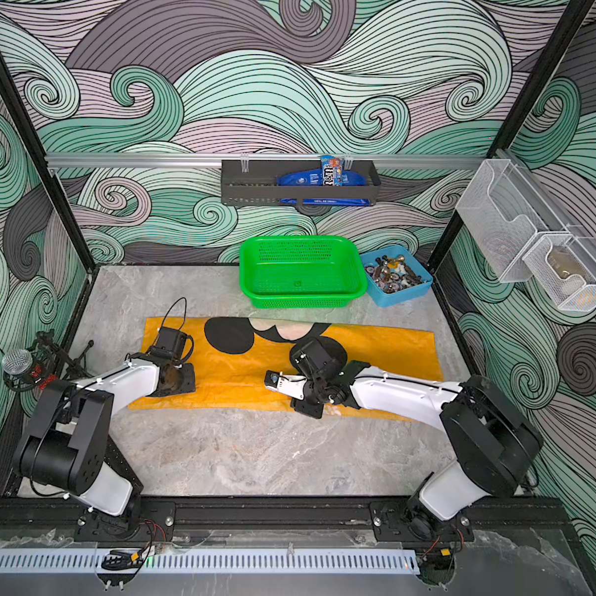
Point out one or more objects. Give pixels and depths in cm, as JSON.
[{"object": "blue snack packet", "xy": [332, 172], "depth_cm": 91.5}, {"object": "blue bin of small parts", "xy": [394, 275], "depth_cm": 119.9}, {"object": "white slotted cable duct", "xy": [400, 561], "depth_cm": 70.9}]
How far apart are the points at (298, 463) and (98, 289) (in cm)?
79.9
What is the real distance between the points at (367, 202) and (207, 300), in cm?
54.8
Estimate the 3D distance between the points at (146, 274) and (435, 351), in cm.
91.8
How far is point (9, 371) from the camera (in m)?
0.694
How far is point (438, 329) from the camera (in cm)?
107.4
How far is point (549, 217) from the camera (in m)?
0.768
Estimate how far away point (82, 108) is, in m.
0.888
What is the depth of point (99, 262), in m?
1.265
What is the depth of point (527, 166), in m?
0.865
